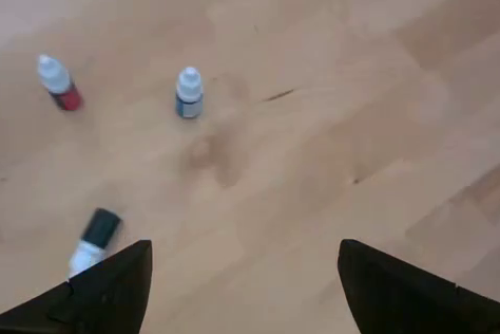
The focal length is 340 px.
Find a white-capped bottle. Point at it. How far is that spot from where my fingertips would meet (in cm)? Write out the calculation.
Where the fingertips would meet: pixel (235, 253), depth ≈ 11.0 cm
White-capped bottle: pixel (190, 80), depth ≈ 22.2 cm
Forward = object depth − fingertip depth = 22.2 − 11.0 = 11.2 cm
Right of the fingertips ≈ -1.9 cm
Down from the fingertips ≈ -9.2 cm
Total distance = √(forward² + right² + down²) = √(11.2² + (-1.9)² + (-9.2)²) = 14.6 cm
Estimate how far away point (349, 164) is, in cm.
25.9
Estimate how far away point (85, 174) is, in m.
0.24
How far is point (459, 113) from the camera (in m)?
0.28
